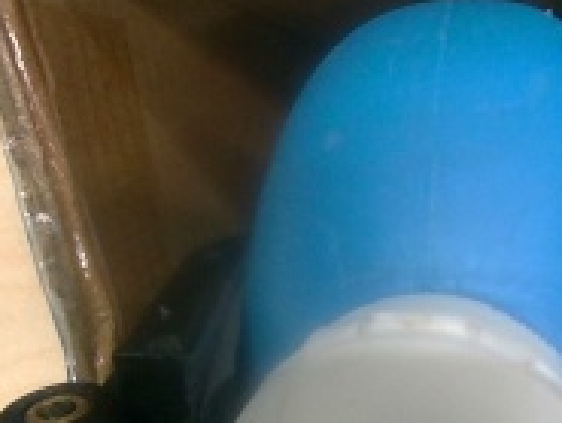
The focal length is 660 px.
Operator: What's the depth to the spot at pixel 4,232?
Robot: 32.3 centimetres
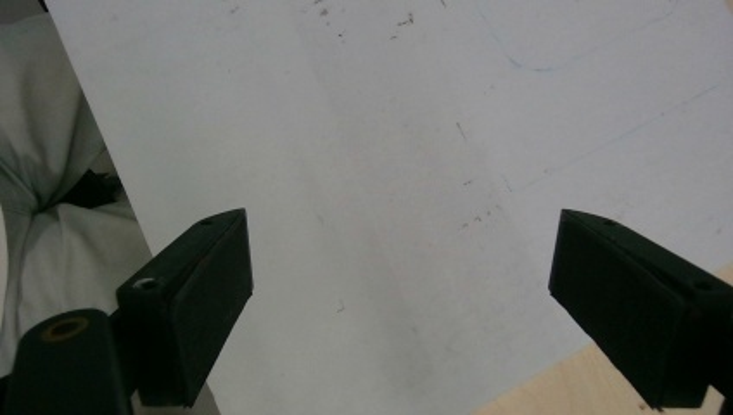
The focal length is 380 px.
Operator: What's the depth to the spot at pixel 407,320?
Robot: 26.3 centimetres
